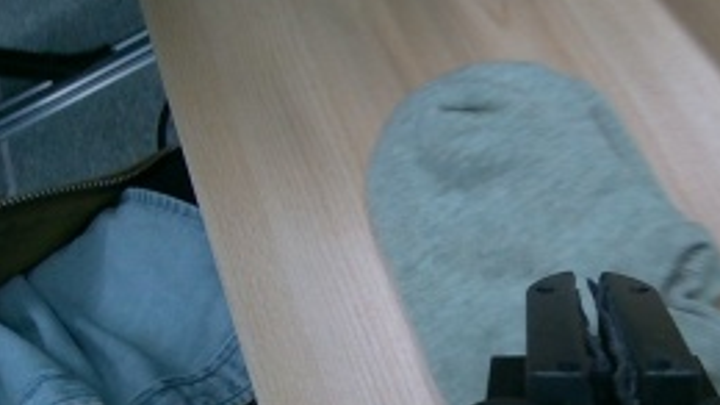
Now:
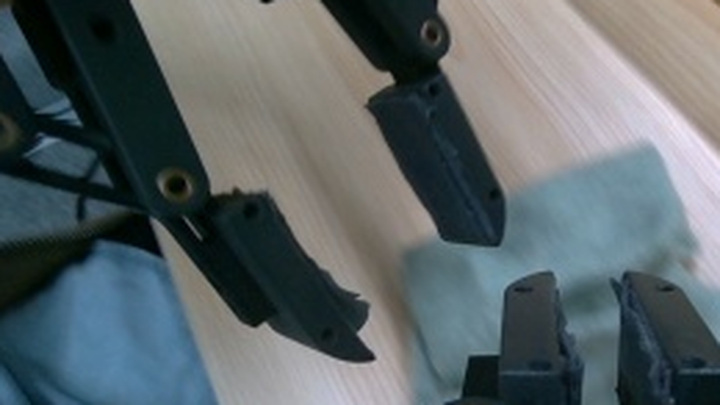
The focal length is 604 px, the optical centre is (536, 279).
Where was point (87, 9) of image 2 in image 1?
moved
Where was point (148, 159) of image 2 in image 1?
moved
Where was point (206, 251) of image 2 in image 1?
moved
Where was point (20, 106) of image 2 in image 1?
moved
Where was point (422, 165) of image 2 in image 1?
moved
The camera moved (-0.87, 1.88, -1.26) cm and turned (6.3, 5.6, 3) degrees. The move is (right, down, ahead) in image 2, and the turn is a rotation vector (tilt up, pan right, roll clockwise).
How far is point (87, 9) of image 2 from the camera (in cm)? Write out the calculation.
Same point in image 1: it moved, so can't triangulate
Estimated depth: about 9.0 cm
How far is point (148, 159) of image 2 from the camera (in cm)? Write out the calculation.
Same point in image 1: it moved, so can't triangulate
Estimated depth: about 9.7 cm
